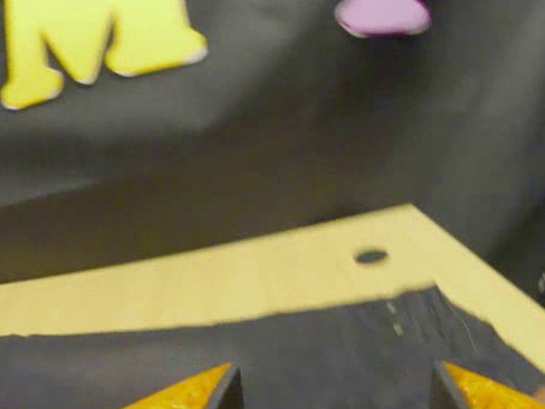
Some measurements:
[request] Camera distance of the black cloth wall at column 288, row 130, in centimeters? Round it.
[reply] 60 centimeters, roughly.
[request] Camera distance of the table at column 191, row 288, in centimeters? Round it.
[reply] 58 centimeters, roughly.
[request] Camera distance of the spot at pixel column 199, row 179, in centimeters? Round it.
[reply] 62 centimeters, roughly.
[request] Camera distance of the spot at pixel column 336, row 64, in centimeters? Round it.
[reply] 56 centimeters, roughly.
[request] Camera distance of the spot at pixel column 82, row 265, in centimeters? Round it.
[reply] 68 centimeters, roughly.
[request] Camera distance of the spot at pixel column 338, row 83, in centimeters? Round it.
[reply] 58 centimeters, roughly.
